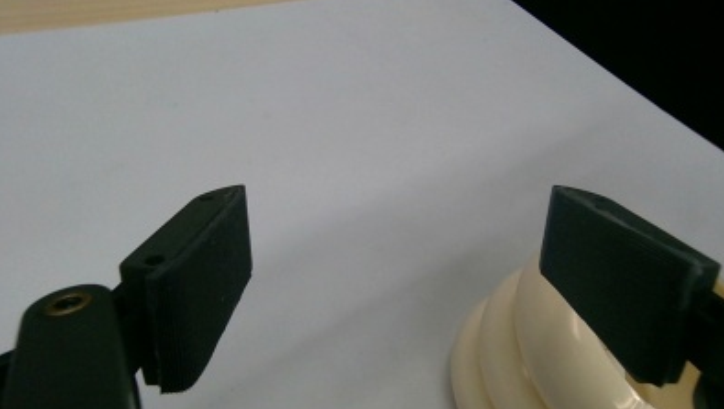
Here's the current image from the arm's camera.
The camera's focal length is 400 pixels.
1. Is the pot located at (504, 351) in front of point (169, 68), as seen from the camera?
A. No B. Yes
B
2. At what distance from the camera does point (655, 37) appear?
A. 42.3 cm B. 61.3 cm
B
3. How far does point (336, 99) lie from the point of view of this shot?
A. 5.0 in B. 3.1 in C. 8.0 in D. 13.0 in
D
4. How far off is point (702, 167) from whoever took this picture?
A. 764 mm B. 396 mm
B
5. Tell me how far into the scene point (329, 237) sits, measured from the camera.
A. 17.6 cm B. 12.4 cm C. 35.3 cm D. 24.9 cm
D
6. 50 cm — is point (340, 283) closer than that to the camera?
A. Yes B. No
A
